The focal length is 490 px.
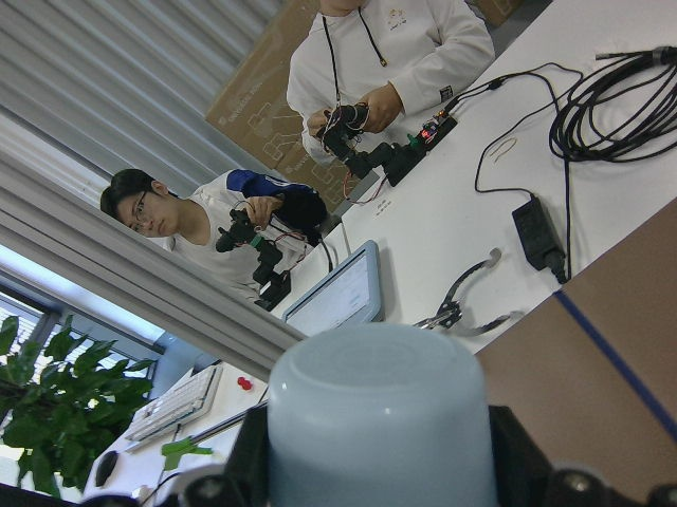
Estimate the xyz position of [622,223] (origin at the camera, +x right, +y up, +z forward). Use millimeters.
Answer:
(355, 38, 620)

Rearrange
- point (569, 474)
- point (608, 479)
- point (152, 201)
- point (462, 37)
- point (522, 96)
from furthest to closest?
1. point (152, 201)
2. point (462, 37)
3. point (522, 96)
4. point (608, 479)
5. point (569, 474)

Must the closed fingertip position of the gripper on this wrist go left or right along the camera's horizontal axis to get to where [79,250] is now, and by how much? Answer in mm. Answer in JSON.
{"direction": "left", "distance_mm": 230}

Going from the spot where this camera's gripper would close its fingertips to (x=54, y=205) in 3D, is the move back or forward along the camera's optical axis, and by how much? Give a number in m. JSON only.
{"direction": "forward", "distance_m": 0.232}

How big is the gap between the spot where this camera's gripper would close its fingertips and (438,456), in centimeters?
5.5

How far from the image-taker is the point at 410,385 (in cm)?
11.1

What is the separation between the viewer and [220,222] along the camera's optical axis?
1534 millimetres

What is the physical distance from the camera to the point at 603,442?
1.393 feet

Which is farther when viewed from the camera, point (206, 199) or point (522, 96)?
point (206, 199)

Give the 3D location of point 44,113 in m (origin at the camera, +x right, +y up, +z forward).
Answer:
(-1.850, 0.878, 3.065)

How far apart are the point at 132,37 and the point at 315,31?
80.52 inches

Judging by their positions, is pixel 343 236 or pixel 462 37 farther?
pixel 462 37

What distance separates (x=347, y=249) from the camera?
3.696 ft

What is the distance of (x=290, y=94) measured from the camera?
58.57 inches

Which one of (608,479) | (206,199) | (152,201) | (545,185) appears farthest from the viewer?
(206,199)

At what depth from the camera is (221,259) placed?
1.548 m

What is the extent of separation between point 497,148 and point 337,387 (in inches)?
34.34

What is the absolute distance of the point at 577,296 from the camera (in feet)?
1.708

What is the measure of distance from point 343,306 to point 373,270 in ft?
0.300

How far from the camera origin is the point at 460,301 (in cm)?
75.7

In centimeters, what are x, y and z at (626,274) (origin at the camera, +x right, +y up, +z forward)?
(28.7, -2.1, 49.3)

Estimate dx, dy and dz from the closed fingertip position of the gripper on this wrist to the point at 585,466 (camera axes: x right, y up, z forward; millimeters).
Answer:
(200, -127, 265)

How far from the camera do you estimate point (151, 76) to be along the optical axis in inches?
119.85

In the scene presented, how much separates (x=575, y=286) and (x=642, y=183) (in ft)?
0.691

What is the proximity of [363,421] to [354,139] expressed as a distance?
117.7 centimetres

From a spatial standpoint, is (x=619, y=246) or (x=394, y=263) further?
(x=394, y=263)

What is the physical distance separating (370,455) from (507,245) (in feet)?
2.269
